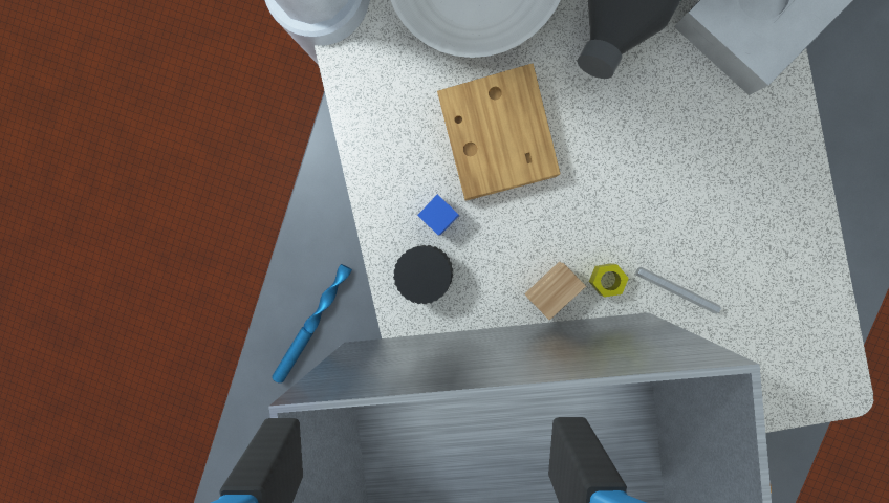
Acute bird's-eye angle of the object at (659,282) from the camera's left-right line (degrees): 26
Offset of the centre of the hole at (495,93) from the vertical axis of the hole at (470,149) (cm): 5
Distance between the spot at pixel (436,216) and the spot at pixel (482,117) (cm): 9
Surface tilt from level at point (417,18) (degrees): 29
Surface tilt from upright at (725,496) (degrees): 0
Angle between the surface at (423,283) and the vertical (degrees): 90
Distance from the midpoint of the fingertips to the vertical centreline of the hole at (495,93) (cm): 17
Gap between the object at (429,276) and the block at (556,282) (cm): 7
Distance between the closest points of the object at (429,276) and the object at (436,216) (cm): 1
